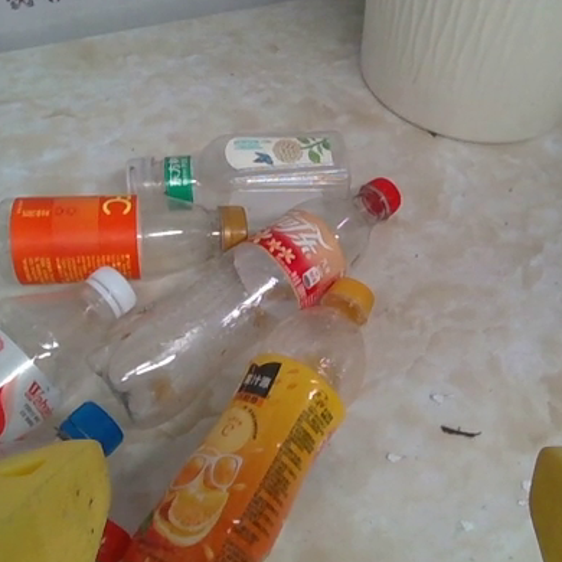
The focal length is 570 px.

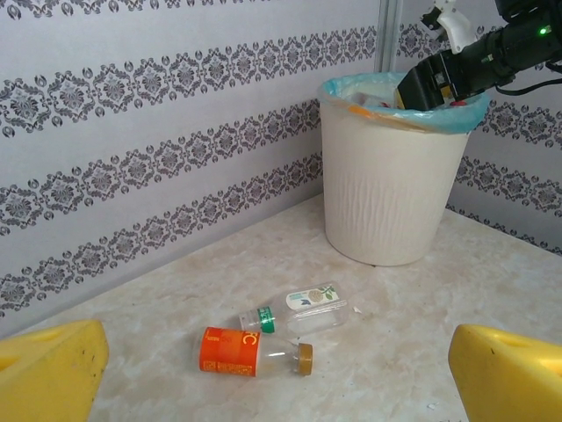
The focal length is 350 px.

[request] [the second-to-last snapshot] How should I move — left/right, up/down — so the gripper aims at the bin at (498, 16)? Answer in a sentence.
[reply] Aligning the claw with the bin at (498, 16) in the end effector's frame takes 13.4 cm right and 5.4 cm up.
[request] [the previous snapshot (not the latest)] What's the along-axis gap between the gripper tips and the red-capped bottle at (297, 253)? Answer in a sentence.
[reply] Moving straight along its axis, the tool tip reaches the level of the red-capped bottle at (297, 253) after 25.1 cm.
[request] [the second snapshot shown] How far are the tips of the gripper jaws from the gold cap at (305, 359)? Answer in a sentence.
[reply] The distance from the fingertips to the gold cap at (305, 359) is 39.6 cm.
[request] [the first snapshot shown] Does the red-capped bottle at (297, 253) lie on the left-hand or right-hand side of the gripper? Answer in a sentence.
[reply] To reach the red-capped bottle at (297, 253), the hand has to go left.
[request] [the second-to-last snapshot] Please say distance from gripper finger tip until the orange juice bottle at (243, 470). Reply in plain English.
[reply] Straight-line range from the fingertips to the orange juice bottle at (243, 470): 19.0 cm.
